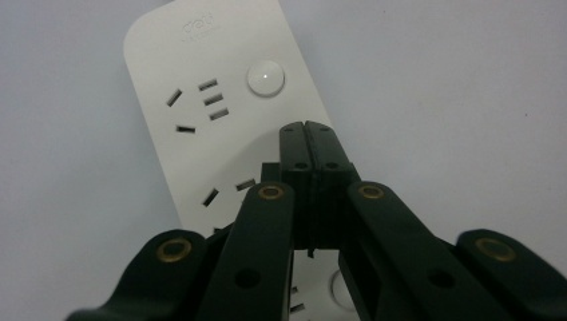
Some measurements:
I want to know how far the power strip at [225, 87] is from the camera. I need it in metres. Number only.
0.12
